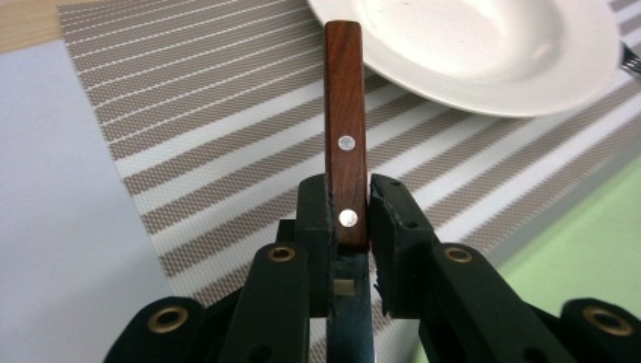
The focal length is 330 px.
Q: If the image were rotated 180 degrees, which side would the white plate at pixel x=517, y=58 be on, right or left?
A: Left.
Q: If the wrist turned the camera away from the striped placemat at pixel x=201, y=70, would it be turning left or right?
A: Right.
